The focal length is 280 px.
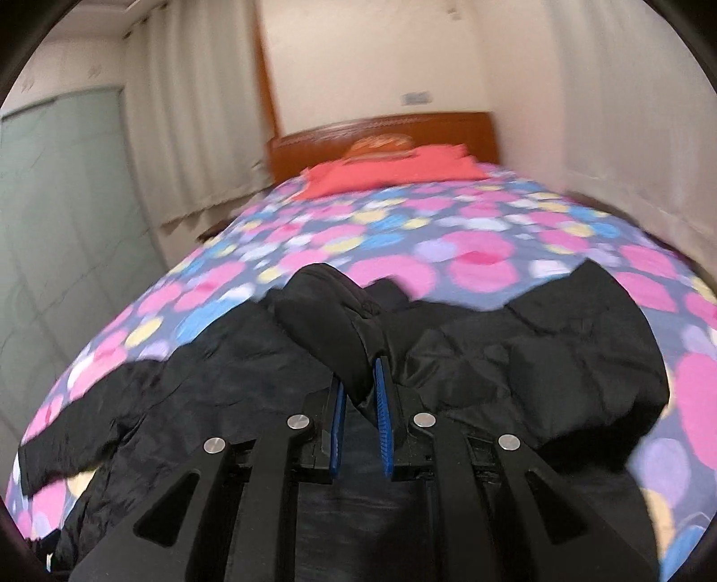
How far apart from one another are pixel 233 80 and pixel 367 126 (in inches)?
38.83

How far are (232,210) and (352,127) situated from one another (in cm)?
105.8

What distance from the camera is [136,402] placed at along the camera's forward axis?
22.8cm

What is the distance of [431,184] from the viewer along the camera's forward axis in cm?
106.8

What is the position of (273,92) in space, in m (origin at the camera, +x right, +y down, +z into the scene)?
(-0.596, -1.387, 1.375)

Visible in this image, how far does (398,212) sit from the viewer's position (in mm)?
769

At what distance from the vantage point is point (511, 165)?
4.201 feet

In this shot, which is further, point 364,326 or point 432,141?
point 432,141

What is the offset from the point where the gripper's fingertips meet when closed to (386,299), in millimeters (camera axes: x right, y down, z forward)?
(29, -37, 215)

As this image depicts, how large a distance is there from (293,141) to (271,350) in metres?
1.664

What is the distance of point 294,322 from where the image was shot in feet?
0.407

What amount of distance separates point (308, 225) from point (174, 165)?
65.89 inches

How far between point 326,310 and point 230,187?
1.984m

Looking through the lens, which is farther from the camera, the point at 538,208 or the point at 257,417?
the point at 538,208

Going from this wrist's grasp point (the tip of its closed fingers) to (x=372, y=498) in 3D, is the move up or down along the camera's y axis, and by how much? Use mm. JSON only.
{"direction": "down", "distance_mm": 106}

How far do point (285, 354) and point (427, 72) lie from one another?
1828 mm

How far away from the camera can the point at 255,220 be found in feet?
3.553

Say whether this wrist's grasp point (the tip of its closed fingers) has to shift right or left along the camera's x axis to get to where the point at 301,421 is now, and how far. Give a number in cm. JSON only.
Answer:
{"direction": "left", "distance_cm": 1.9}

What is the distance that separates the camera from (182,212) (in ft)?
5.832

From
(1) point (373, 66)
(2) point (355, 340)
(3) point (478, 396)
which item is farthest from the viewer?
(1) point (373, 66)

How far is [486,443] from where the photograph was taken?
65mm

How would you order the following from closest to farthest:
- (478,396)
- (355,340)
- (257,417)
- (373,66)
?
(355,340) → (478,396) → (257,417) → (373,66)

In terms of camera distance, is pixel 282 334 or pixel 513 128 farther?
pixel 513 128

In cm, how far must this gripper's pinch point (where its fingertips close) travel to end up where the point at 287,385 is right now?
17.0

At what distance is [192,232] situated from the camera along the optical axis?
1935 millimetres

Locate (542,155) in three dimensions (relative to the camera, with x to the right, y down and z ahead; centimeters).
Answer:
(79.0, -63.5, 88.6)

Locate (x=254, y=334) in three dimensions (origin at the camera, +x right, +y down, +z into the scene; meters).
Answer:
(-0.133, 0.043, 0.319)
